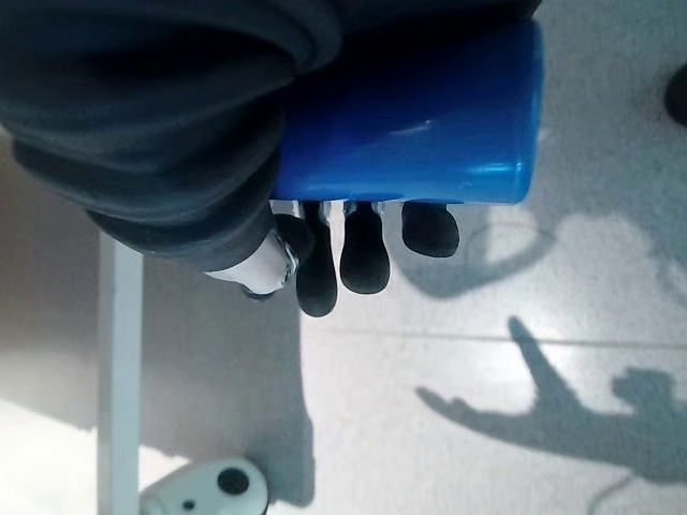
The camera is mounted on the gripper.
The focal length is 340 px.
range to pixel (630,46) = 10.7 inches
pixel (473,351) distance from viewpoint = 12.8 inches
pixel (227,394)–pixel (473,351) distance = 12.1 inches
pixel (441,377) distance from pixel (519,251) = 5.5 inches
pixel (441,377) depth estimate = 13.2 inches
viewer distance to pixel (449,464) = 13.2 inches
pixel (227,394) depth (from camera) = 17.5 inches
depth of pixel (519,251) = 12.2 inches
